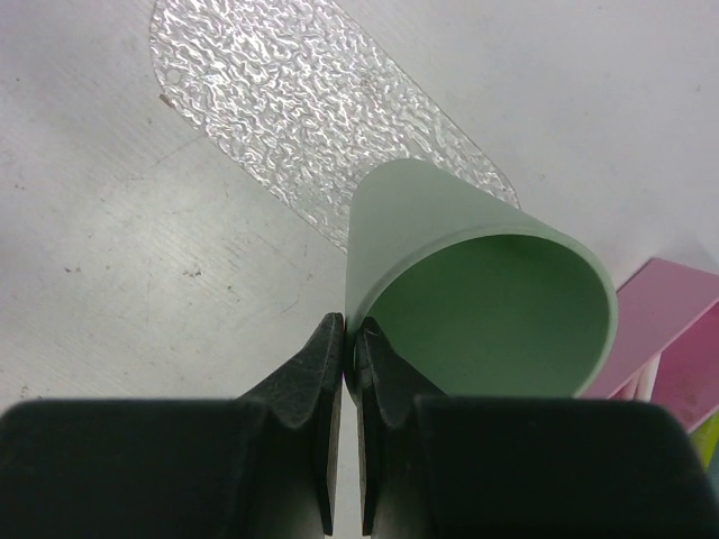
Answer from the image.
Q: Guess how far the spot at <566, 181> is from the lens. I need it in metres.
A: About 0.324 m.
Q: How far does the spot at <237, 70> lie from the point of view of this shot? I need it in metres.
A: About 0.276 m.
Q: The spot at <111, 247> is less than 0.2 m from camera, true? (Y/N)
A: N.
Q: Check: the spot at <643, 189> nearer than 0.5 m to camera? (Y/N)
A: Y.
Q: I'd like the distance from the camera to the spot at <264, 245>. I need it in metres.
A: About 0.309 m.
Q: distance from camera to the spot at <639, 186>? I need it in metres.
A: About 0.333 m.
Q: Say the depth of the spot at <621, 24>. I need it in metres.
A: About 0.298 m.
